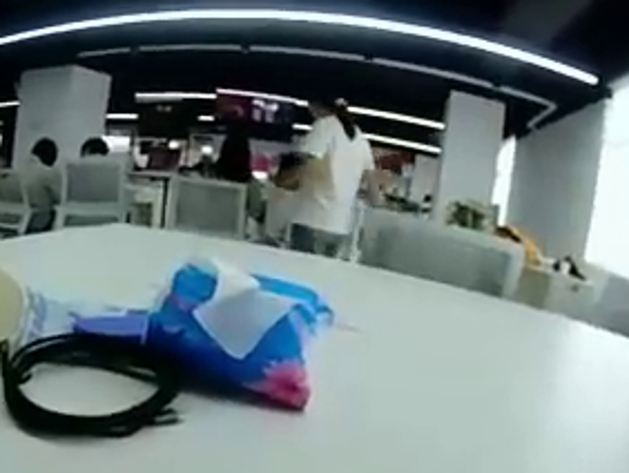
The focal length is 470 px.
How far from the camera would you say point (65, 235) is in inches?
39.40

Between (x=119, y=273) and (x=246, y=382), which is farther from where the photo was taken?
(x=119, y=273)

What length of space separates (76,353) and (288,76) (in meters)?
5.019

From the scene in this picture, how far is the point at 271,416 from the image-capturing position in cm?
33.3

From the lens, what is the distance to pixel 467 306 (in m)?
0.940

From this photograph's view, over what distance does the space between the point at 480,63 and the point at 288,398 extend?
15.386 feet

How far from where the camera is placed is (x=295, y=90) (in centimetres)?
506.5

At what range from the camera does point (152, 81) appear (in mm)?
4867

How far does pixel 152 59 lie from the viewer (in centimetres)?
478.7

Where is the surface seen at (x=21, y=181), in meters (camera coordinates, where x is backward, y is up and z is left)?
(-2.483, 0.424, 1.734)

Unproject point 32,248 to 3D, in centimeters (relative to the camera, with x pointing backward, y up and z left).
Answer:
(-79.5, -0.2, 53.5)

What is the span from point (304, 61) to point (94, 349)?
16.556ft

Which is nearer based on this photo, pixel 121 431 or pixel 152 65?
pixel 121 431

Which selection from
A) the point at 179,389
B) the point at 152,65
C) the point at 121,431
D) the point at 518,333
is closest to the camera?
the point at 121,431

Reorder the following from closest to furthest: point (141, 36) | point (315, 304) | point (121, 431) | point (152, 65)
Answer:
point (121, 431)
point (315, 304)
point (141, 36)
point (152, 65)

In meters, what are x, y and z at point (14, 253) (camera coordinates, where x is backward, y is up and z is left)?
(-0.752, -0.007, 0.548)

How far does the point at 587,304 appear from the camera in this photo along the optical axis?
2.201 m

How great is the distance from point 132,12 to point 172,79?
1.166m

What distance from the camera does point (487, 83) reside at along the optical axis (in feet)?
14.806

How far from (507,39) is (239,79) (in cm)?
280.6

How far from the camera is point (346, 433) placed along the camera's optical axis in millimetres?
329

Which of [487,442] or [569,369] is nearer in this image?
[487,442]

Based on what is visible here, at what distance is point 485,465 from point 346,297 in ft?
1.598
